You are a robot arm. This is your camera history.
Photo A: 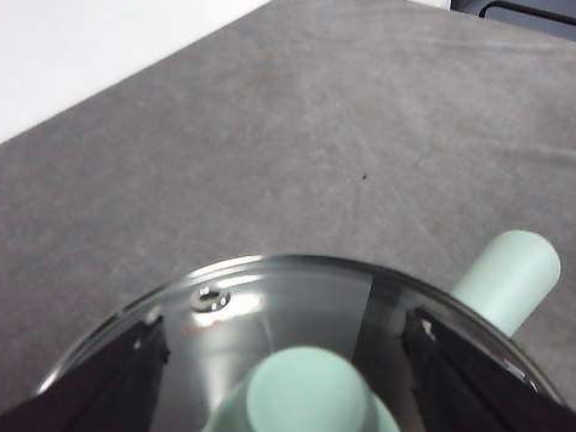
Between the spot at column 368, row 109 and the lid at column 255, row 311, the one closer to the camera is the lid at column 255, row 311.
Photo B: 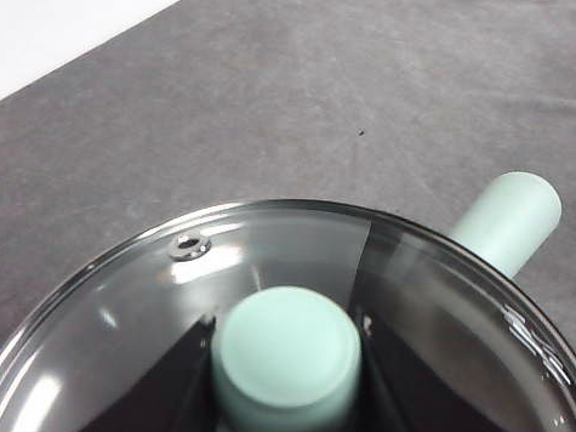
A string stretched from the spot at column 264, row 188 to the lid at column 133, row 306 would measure 23.8cm.
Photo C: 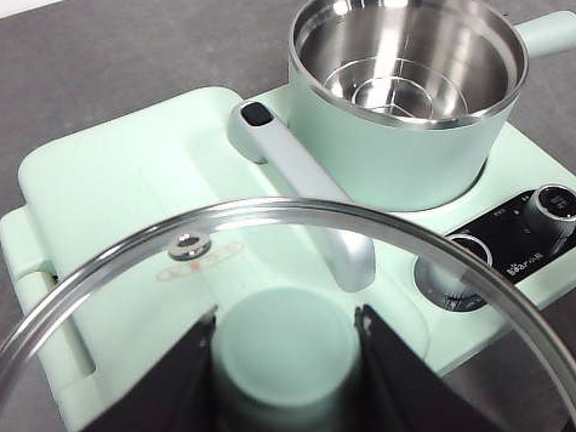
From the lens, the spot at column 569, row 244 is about 36.8cm away.
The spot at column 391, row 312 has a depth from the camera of 29.8cm.
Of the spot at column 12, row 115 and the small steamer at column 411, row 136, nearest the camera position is the small steamer at column 411, row 136.
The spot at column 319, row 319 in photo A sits 19.6cm from the camera.
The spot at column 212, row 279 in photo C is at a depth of 31.3cm.
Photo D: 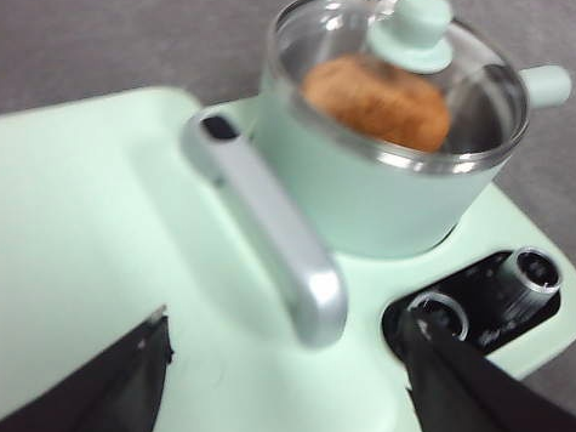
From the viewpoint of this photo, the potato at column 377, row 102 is 31.5cm away.
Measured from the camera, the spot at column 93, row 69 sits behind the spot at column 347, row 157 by 19.8cm.
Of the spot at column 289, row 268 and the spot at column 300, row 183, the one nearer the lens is the spot at column 289, row 268.
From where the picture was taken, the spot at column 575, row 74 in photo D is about 63.9cm away.
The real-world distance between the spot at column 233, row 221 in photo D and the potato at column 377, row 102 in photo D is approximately 10.7cm.
